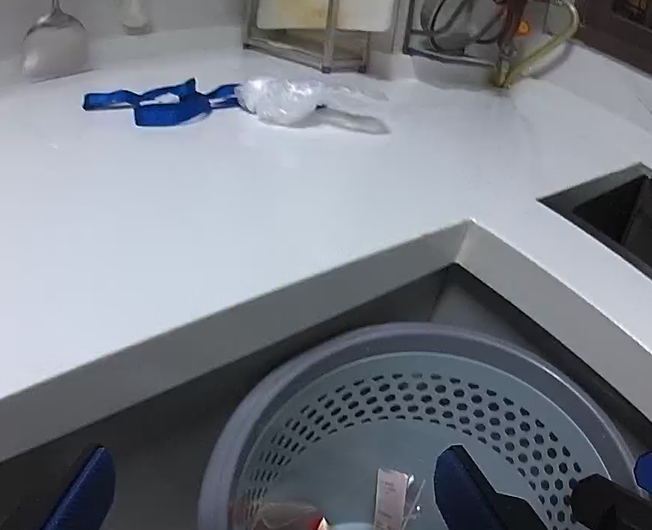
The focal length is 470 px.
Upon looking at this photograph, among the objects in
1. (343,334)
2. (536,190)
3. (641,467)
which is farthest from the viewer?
(536,190)

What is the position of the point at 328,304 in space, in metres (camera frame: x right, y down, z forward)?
(0.001, 0.021, 0.246)

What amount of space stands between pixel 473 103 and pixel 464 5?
146 millimetres

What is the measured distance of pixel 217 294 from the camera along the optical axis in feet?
0.662

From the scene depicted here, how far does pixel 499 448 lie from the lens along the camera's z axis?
0.325 meters

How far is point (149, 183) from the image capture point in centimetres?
28.3

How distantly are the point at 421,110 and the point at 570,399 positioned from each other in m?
0.372

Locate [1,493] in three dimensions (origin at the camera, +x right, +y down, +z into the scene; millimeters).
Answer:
(-165, 113, 172)

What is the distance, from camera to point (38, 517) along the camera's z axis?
0.065m

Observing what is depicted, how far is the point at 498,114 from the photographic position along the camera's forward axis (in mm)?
597

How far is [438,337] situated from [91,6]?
647 millimetres

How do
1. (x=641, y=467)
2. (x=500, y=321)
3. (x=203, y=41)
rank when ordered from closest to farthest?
1. (x=641, y=467)
2. (x=500, y=321)
3. (x=203, y=41)

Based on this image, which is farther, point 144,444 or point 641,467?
point 144,444

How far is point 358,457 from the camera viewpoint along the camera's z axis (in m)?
0.353

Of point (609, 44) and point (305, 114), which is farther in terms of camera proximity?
point (609, 44)

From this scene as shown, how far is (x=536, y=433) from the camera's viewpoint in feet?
0.982

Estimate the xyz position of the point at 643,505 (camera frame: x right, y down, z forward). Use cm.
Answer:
(11.0, 7.5, 11.3)

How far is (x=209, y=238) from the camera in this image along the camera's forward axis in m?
0.237

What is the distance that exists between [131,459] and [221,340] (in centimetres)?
9.7

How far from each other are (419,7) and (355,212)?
19.04 inches

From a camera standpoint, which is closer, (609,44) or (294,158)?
(294,158)

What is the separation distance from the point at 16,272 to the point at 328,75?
20.42 inches

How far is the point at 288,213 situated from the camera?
269mm
